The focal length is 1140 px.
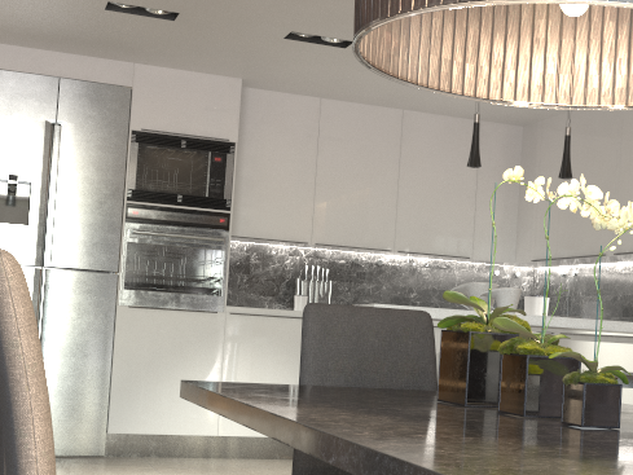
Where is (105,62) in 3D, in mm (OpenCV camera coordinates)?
(-1309, -1093, 7420)

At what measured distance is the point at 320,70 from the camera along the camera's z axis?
7.21 meters

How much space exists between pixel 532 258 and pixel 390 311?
521cm

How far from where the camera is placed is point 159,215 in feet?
24.5

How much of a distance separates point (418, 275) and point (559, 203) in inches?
255

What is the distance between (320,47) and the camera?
6622 mm

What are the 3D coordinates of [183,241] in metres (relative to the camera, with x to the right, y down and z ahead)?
(-0.85, 0.03, 7.48)

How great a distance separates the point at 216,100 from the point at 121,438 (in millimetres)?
2258

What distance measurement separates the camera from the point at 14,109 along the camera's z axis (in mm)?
7255

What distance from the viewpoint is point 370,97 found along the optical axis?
7.91 meters

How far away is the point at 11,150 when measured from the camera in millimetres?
7234

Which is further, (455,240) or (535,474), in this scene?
(455,240)

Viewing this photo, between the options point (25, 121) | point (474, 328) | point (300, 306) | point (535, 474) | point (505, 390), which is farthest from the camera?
point (300, 306)

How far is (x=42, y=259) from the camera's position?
23.9 ft

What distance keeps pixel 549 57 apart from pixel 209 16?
4296 mm

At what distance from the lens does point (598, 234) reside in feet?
23.8

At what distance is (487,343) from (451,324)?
10cm

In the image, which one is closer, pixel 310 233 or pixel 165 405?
pixel 165 405

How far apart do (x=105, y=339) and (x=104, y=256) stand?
521 millimetres

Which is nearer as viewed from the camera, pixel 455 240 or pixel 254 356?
pixel 254 356

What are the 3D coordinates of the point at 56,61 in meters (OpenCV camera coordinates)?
(-1.59, -1.08, 7.34)

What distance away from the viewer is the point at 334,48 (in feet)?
21.7

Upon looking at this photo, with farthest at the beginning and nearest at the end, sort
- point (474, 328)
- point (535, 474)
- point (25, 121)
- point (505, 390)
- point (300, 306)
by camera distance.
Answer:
point (300, 306)
point (25, 121)
point (474, 328)
point (505, 390)
point (535, 474)
